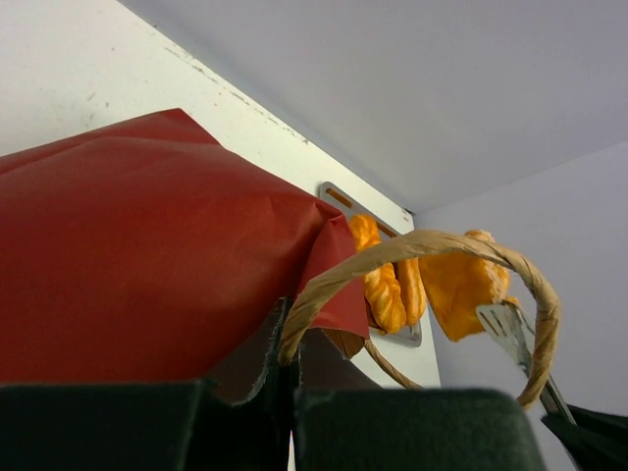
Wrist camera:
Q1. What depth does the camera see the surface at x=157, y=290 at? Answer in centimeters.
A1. Looks like 17.4 cm.

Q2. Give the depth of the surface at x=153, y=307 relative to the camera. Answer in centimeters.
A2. It's about 17.0 cm away.

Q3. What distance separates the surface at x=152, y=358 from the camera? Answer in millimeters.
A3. About 161 mm from the camera.

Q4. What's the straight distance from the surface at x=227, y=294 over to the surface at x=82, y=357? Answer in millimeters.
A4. Straight line: 63 mm.

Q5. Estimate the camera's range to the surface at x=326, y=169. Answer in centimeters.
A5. It's 73.2 cm away.

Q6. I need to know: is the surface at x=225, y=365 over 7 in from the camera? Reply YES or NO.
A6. NO

